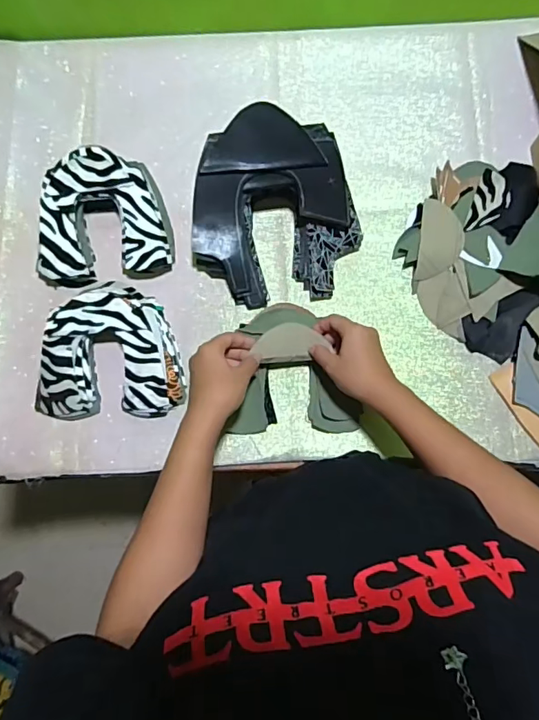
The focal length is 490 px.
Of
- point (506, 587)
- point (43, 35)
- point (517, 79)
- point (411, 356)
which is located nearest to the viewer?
point (506, 587)

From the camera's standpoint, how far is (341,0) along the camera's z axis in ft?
2.152

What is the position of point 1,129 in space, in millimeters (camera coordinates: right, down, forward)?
(-358, -308, 685)

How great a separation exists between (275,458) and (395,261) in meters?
0.290

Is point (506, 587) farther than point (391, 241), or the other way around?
point (391, 241)

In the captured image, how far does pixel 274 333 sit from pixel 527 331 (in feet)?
0.966

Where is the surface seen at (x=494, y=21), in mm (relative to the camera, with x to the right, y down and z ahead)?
(309, -464, 677)

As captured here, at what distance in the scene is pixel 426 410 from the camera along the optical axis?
472 millimetres

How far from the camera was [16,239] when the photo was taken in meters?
0.664

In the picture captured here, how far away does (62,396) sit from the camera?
0.596m

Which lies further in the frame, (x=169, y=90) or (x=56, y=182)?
(x=169, y=90)

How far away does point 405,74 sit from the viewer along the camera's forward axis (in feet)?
2.209

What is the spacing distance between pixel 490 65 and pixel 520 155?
141mm

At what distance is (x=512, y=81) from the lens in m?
0.661

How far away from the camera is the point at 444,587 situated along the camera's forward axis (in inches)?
8.26

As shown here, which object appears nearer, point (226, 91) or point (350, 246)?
point (350, 246)

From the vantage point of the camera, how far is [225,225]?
598 mm

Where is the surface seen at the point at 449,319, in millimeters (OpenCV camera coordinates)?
(221, -49, 598)

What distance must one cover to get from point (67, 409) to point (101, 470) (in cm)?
8.4

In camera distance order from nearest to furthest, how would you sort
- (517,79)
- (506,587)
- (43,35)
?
(506,587), (517,79), (43,35)

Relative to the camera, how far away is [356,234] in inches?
24.08

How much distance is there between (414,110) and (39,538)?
4.435 ft

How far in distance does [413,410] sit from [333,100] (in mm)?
452
